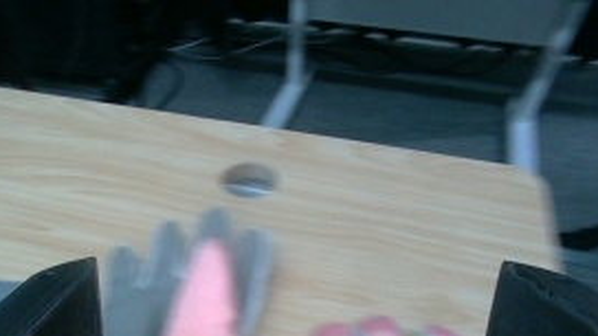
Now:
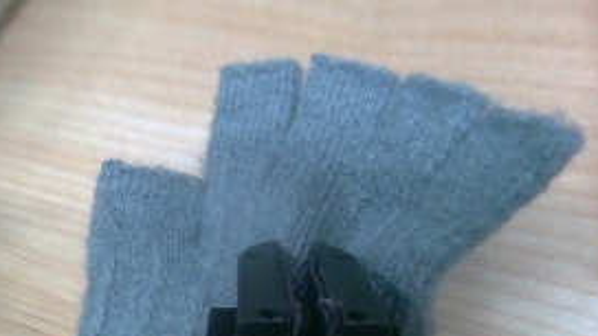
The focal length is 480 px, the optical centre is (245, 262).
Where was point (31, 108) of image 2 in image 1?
out of view
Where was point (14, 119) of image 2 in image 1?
out of view
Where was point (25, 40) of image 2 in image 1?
out of view
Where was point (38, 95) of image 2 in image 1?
out of view
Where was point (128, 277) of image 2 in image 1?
out of view
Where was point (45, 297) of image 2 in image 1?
out of view
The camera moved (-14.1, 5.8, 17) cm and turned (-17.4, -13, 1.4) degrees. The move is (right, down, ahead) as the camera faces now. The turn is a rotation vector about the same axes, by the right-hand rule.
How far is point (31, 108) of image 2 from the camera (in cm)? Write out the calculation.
In image 1: out of view, so can't triangulate
Depth ≈ 19.4 cm
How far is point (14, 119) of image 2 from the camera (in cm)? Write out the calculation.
In image 1: out of view, so can't triangulate
Depth ≈ 19.3 cm
